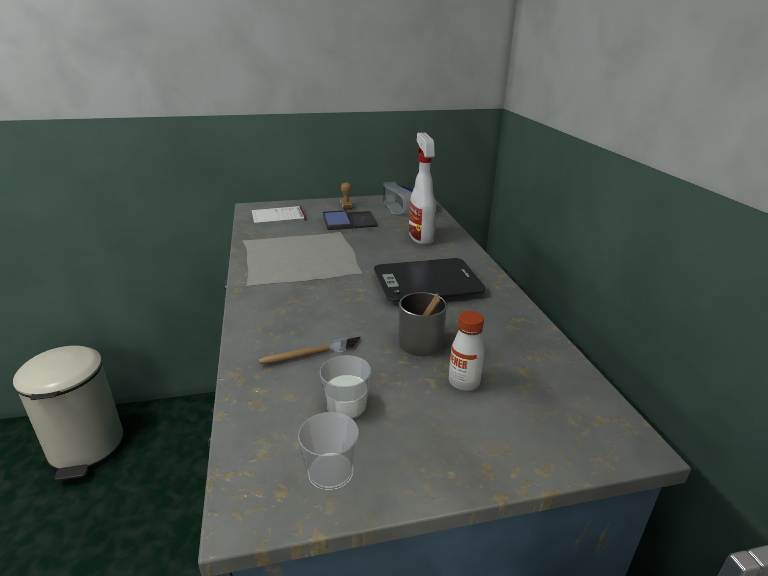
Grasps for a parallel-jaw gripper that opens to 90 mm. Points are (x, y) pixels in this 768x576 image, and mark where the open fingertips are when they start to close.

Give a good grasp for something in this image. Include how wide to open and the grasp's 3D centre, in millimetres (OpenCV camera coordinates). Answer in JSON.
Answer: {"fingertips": [[450, 333], [488, 338]], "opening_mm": 58, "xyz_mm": [133, 74, 781]}

